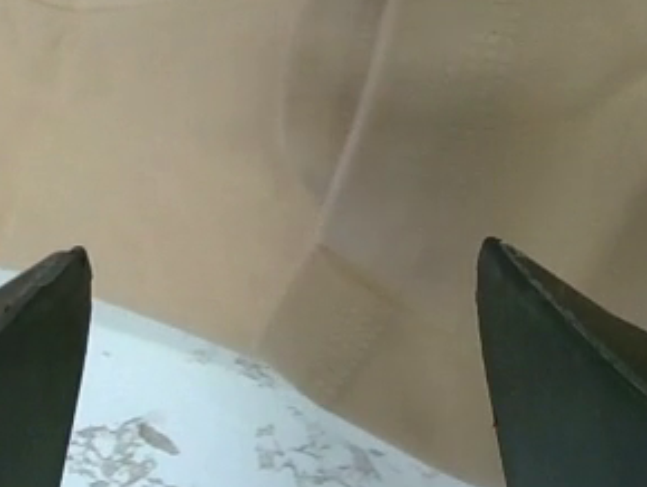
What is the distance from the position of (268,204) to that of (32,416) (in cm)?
13.0

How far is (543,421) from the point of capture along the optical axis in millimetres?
116

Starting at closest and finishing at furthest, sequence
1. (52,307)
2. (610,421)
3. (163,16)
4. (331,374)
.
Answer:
(610,421), (52,307), (331,374), (163,16)

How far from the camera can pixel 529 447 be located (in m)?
0.122

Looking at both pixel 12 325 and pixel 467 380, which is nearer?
pixel 12 325

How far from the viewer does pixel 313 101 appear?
23.0 centimetres

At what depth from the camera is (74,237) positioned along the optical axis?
0.934ft

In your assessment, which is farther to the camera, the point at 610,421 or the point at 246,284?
the point at 246,284

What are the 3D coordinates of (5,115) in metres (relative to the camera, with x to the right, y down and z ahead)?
(-0.116, -0.047, 0.311)

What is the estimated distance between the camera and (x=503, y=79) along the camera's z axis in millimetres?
192

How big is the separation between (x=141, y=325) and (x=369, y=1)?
13.3 centimetres

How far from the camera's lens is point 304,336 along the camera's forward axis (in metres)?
0.225

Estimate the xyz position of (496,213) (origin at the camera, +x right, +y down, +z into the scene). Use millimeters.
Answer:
(39, -7, 199)

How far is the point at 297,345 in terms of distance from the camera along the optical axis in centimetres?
22.6

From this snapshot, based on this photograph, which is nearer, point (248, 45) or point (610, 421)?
point (610, 421)

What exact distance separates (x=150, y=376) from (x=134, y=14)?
0.381 ft

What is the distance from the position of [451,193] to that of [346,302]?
0.123 feet

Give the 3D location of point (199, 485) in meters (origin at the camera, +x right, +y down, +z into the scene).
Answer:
(-0.037, 0.071, 0.266)

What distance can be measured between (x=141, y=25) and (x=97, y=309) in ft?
0.322

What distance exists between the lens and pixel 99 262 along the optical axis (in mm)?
278

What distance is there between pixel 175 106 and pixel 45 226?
0.221 feet

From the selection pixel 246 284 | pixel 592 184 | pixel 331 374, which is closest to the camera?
pixel 592 184

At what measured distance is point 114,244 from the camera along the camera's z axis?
0.275 meters
